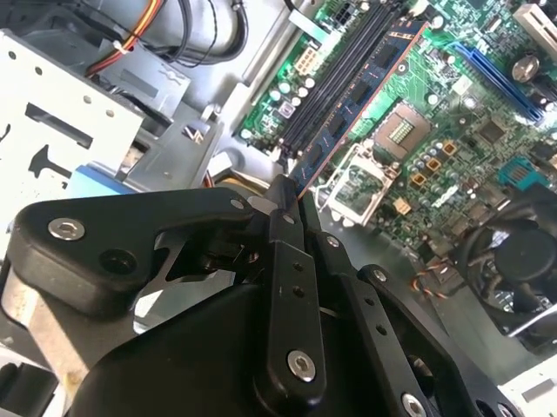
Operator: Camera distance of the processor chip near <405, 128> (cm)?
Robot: 30.0
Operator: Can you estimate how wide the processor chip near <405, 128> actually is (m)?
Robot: 0.040
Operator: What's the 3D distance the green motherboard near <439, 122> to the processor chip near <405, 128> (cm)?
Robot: 3.0
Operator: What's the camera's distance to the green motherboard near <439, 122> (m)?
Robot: 0.298
